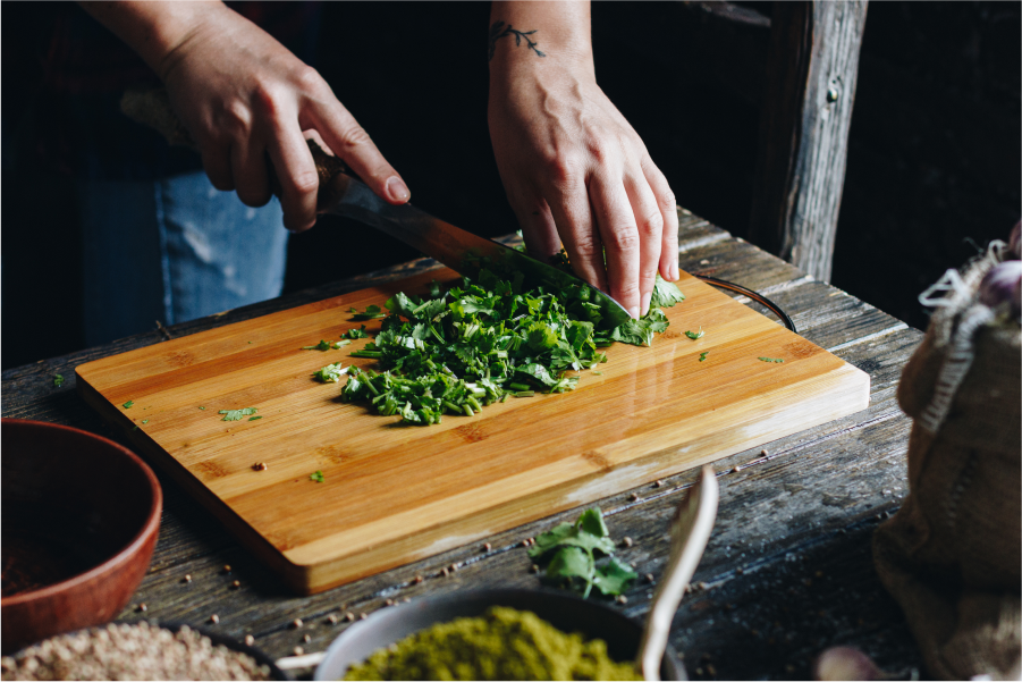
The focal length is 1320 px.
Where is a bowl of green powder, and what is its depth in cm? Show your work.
Location: (493, 641)
Edge pixels: (330, 645), (670, 651)
Apparent size = √((670 - 330)² + (651 - 645)²) = 340 px
True size ≈ 11.9 cm
Depth = focal length · true size / apparent size = 1320 · 11.9 / 340 = 46.2 cm
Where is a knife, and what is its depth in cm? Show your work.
Location: (388, 215)
Edge pixels: (120, 101), (628, 314)
Apparent size = √((628 - 120)² + (314 - 101)²) = 551 px
True size ≈ 31.4 cm
Depth = focal length · true size / apparent size = 1320 · 31.4 / 551 = 75.2 cm
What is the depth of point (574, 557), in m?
0.548
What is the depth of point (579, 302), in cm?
71.0
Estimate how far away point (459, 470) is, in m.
0.596
